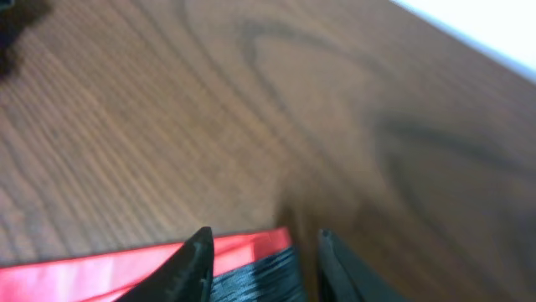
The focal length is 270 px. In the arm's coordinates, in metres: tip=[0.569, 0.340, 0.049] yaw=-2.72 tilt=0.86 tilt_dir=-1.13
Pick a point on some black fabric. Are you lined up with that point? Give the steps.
Black fabric: at (265, 281)
Going straight down, the gripper lands at: (267, 257)
Error right in the picture ≈ 0.000 m
Error up in the picture ≈ -0.011 m
Picture right, in the arm's axes = (cos(yaw), sin(yaw)) = (cos(-2.72), sin(-2.72)) = (-0.912, -0.409)
Picture up, in the arm's axes = (-sin(yaw), cos(yaw)) = (0.409, -0.912)
Move = error right × picture right + error up × picture up = 0.000 × (-0.912, -0.409) + (-0.011) × (0.409, -0.912) = (-0.004, 0.010) m
Target = tip + move = (0.569, 0.340) + (-0.004, 0.010) = (0.565, 0.350) m
Length of the move = √((-0.004)² + 0.010²) = 0.011 m
Lined up (within 0.02 m)? 0.011 < 0.02, so yes
